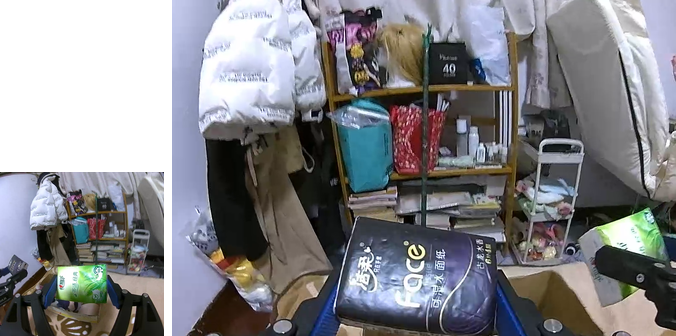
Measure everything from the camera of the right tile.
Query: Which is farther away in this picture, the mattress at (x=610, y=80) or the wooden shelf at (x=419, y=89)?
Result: wooden shelf
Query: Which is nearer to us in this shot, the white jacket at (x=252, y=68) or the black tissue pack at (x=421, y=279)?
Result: black tissue pack
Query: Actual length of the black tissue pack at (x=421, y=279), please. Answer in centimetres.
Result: 6.1
